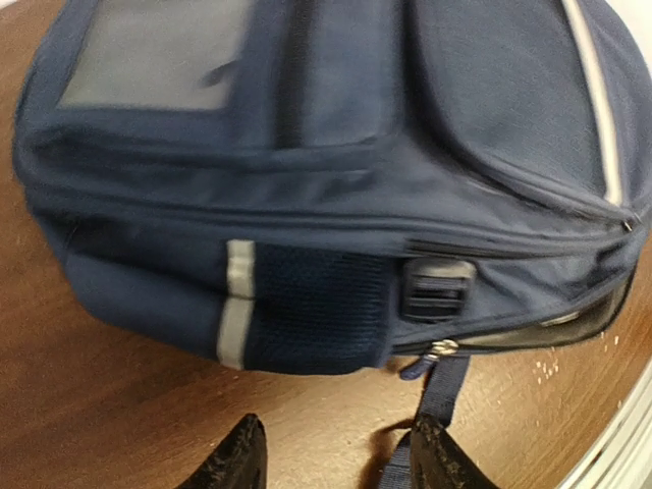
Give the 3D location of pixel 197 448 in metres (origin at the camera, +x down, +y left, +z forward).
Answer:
(0.111, 0.079, 0.164)

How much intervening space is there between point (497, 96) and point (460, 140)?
31 mm

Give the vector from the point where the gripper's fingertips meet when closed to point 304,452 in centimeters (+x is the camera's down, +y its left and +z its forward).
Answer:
(6.4, 1.9, 8.6)

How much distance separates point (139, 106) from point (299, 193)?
0.074 meters

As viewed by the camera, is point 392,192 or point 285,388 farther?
point 285,388

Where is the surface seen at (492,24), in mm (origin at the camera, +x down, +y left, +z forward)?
(-111, -76, 128)

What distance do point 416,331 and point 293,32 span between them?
14.9 cm

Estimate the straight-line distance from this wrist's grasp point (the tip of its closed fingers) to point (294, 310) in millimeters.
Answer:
68

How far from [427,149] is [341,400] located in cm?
14.8

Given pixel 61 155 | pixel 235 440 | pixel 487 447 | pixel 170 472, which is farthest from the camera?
pixel 487 447

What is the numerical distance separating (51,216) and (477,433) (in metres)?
0.291

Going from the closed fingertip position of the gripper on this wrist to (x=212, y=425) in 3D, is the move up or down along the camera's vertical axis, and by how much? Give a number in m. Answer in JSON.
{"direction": "down", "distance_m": 0.044}

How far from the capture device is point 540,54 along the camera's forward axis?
0.427 ft

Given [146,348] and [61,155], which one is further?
[146,348]

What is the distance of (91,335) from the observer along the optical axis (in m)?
0.165

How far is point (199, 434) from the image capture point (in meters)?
0.167

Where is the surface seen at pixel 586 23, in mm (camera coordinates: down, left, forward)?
(-142, -155, 138)

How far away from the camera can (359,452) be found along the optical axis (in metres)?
0.186

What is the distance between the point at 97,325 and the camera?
16.8 cm

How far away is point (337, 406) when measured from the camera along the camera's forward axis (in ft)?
0.627

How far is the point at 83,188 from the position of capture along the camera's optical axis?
115mm

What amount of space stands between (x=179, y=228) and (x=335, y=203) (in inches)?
2.46

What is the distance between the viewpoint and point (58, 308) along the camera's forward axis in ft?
0.534

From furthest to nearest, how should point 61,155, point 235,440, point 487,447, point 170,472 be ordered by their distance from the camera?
point 487,447 → point 170,472 → point 61,155 → point 235,440

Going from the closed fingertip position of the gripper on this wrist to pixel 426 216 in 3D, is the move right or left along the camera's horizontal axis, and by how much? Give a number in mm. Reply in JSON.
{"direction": "right", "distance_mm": 35}

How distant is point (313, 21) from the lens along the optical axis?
0.384 ft

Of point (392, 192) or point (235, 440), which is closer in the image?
point (235, 440)
